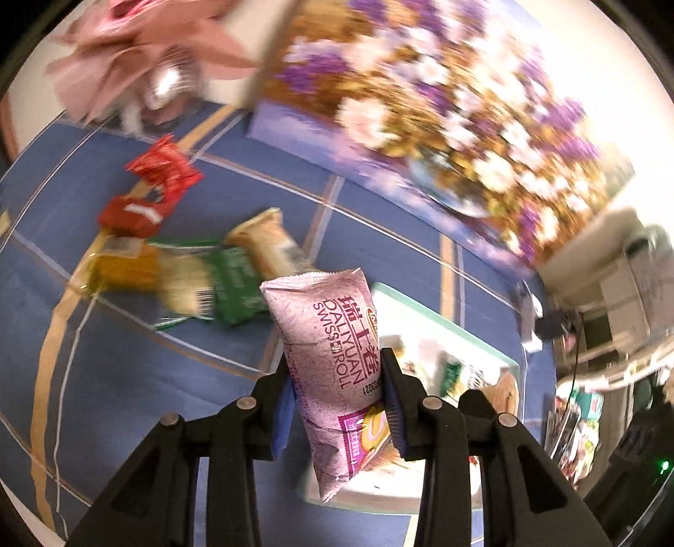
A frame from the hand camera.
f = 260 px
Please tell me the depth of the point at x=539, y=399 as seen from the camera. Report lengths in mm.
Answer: I'd say 379 mm.
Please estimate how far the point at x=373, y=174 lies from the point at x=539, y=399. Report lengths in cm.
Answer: approx 55.3 cm
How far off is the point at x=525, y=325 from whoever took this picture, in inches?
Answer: 16.6 in from the camera.
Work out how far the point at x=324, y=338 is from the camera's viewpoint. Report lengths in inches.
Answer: That's 3.8 in.
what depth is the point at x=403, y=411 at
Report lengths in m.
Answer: Around 0.075 m.
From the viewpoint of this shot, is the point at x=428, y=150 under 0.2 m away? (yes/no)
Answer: no
